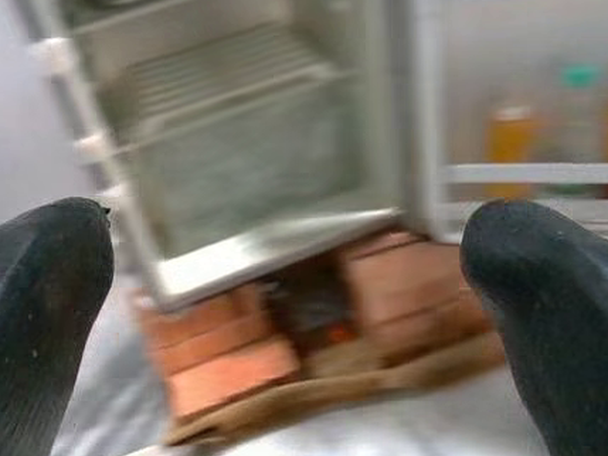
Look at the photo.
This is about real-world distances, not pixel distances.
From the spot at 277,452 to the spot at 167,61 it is 614 mm.
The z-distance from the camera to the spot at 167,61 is 884 mm.
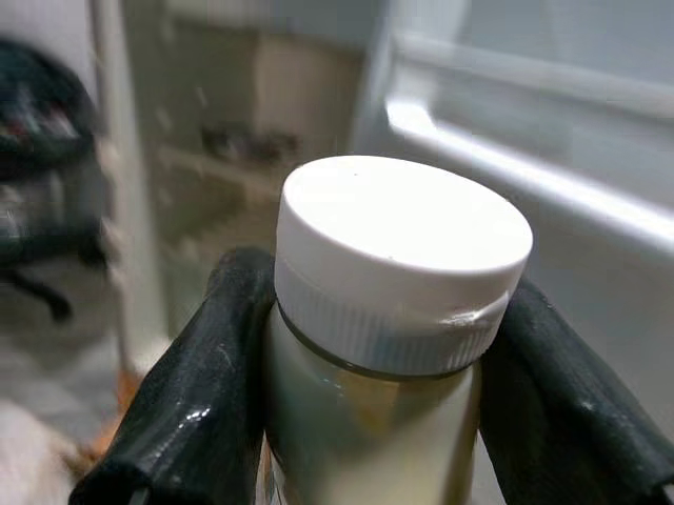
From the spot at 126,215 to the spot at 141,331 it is 201 mm.
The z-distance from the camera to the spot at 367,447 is 65 mm.
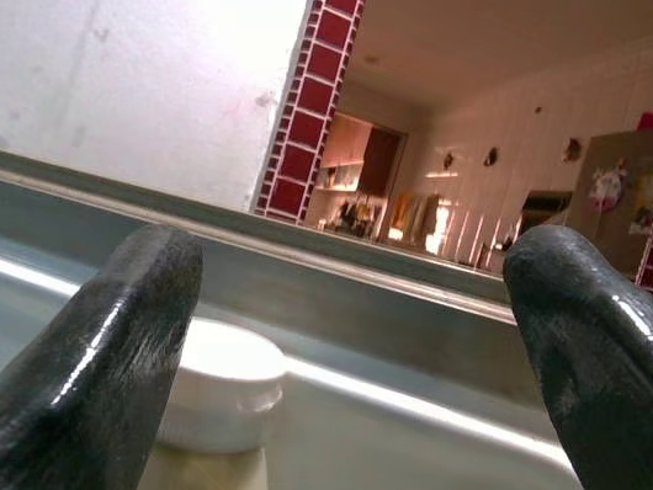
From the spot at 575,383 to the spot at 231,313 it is 91 mm.
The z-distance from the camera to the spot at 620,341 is 69 mm.
